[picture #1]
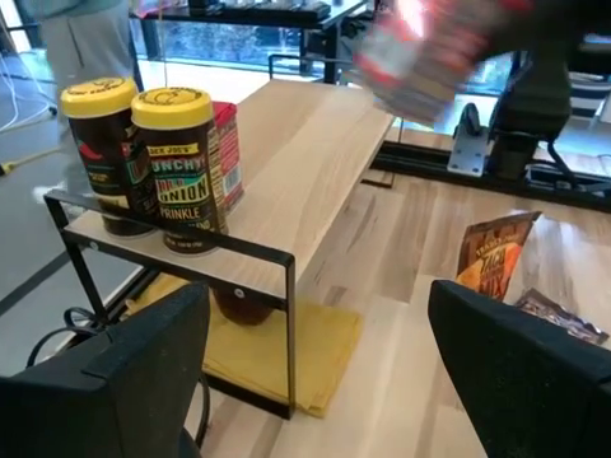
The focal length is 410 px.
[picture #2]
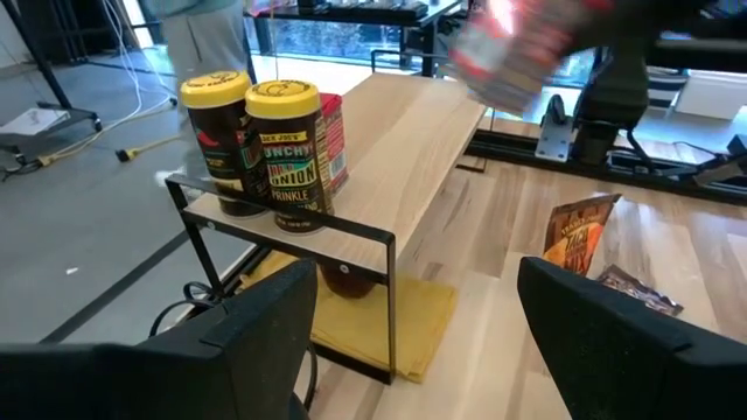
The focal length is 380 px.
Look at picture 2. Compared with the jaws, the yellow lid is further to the left in the image.
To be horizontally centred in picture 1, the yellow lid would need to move right.
